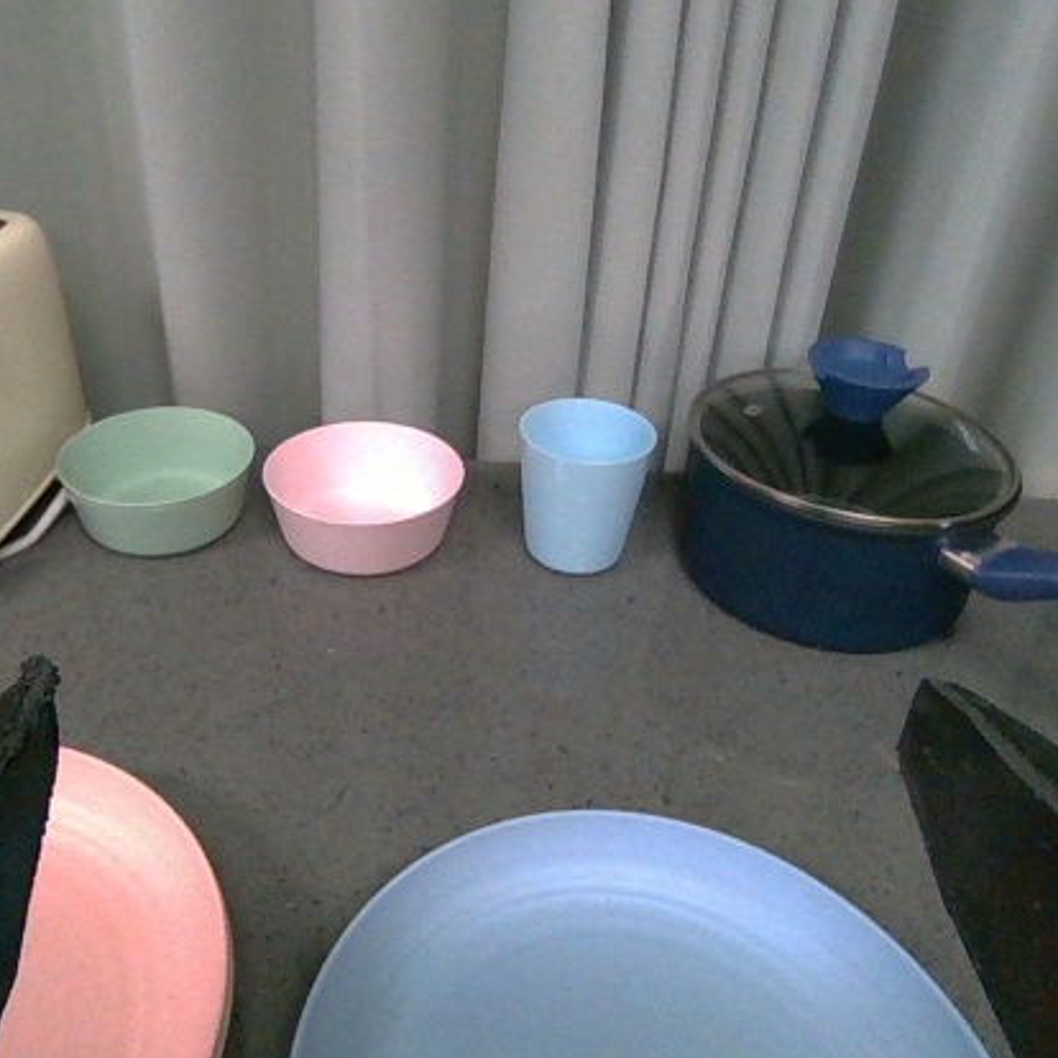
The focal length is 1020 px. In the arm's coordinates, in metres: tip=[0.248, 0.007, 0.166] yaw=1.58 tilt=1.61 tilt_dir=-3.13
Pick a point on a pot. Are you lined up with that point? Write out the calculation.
Pot: pixel (844, 499)
Spot straight below the gripper: below the picture
Error right in the picture ≈ 0.204 m
Error up in the picture ≈ 0.352 m
Picture right, in the arm's axes = (cos(yaw), sin(yaw)) = (cos(1.58), sin(1.58)) = (-0.009, 1.000)
Picture up, in the arm's axes = (-sin(yaw), cos(yaw)) = (-1.000, -0.009)
Move = error right × picture right + error up × picture up = 0.204 × (-0.009, 1.000) + 0.352 × (-1.000, -0.009) = (-0.354, 0.201) m
Goal = tip + move = (0.248, 0.007) + (-0.354, 0.201) = (-0.106, 0.208) m
Length of the move = √((-0.354)² + 0.201²) = 0.407 m
Lined up (within 0.02 m)? 0.407 ≥ 0.02, so no
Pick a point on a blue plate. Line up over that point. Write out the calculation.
Blue plate: pixel (555, 946)
Spot straight below the gripper: below the picture
Error right in the picture ≈ 0.045 m
Error up in the picture ≈ 0.171 m
Picture right, in the arm's axes = (cos(yaw), sin(yaw)) = (cos(1.58), sin(1.58)) = (-0.009, 1.000)
Picture up, in the arm's axes = (-sin(yaw), cos(yaw)) = (-1.000, -0.009)
Move = error right × picture right + error up × picture up = 0.045 × (-0.009, 1.000) + 0.171 × (-1.000, -0.009) = (-0.171, 0.043) m
Goal = tip + move = (0.248, 0.007) + (-0.171, 0.043) = (0.077, 0.050) m
Length of the move = √((-0.171)² + 0.043²) = 0.176 m
Lined up to begin with (within 0.02 m)? 0.176 ≥ 0.02, so no
